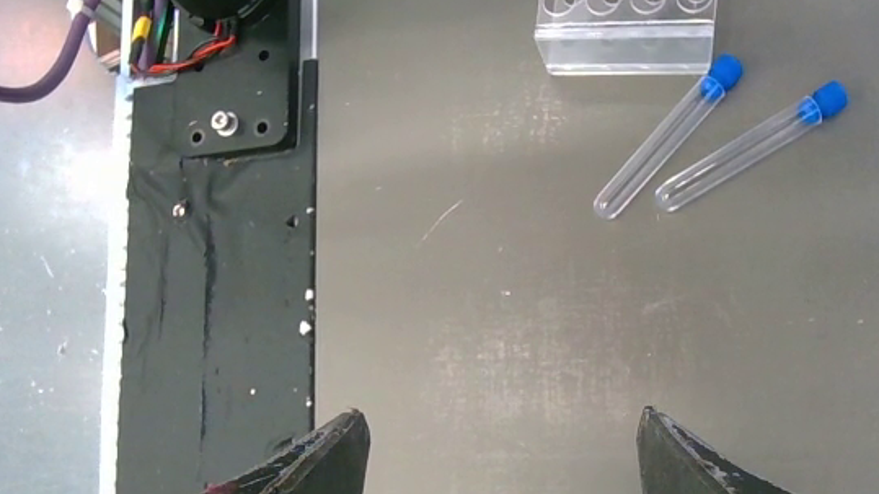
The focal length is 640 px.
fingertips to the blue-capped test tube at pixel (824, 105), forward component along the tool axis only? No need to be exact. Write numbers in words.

Seventeen centimetres

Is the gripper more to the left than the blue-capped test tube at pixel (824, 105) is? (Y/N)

Y

